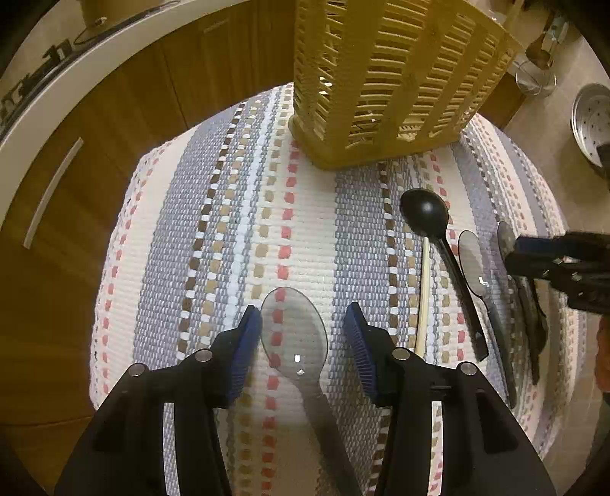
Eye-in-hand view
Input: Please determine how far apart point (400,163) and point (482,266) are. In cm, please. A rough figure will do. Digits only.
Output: 11
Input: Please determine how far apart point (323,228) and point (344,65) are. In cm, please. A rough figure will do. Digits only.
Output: 10
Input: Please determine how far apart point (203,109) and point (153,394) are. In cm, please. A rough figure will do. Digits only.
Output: 58
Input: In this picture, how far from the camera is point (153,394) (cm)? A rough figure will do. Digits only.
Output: 5
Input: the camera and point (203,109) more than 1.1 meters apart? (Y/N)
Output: N
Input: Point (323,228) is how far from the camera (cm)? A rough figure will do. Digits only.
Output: 15
